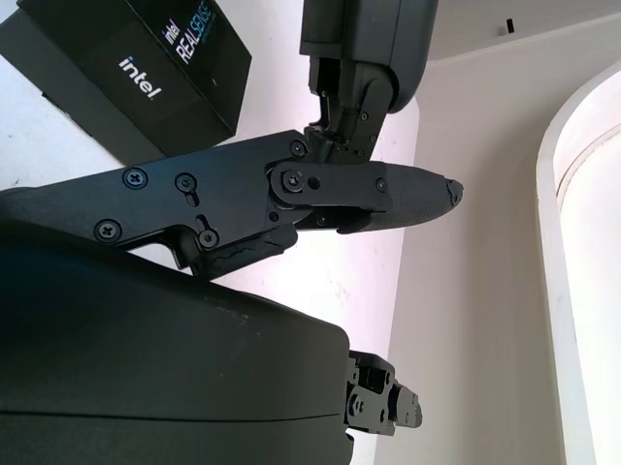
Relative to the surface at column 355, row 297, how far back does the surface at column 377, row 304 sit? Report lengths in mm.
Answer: Estimated 95 mm.
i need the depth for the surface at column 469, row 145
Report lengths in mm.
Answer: 1040 mm, roughly.
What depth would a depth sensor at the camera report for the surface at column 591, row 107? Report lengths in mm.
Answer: About 809 mm from the camera.
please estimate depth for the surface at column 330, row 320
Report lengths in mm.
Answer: About 484 mm from the camera.
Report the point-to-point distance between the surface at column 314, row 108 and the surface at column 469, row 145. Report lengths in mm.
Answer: My estimate is 721 mm.
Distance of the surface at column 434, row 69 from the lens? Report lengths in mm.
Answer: The depth is 1318 mm.
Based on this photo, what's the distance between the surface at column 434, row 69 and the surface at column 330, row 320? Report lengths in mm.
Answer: They're about 1144 mm apart.
